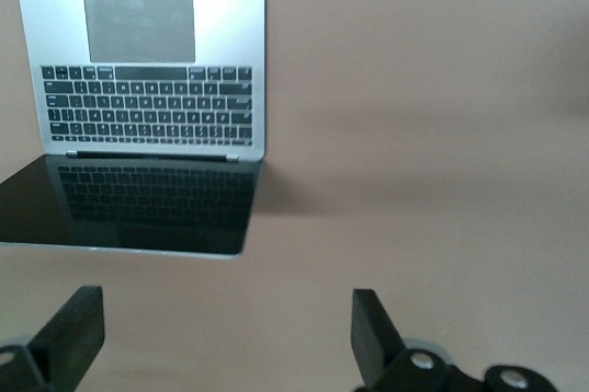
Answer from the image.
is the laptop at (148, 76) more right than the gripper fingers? no
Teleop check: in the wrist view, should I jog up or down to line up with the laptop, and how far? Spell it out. one hundred two millimetres up
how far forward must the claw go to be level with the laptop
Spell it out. three hundred eighty-six millimetres
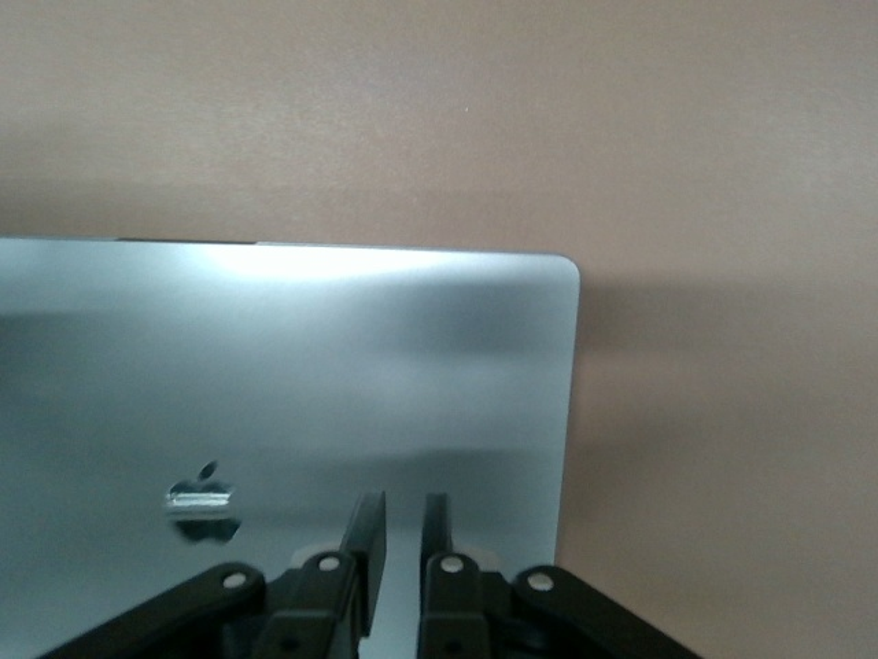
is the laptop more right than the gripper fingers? no
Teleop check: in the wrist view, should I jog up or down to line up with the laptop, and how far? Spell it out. twenty-six millimetres up
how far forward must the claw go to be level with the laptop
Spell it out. fifty-eight millimetres
